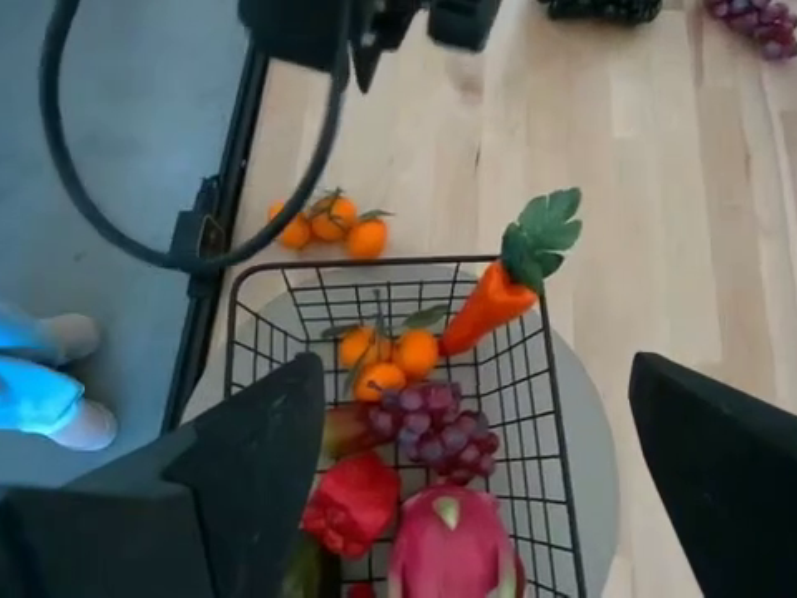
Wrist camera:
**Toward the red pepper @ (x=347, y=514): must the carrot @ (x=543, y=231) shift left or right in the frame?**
left

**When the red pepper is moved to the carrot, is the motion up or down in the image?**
up

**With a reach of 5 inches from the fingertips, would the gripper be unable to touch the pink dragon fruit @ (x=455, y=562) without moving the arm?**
yep

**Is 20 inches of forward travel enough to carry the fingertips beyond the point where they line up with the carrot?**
yep

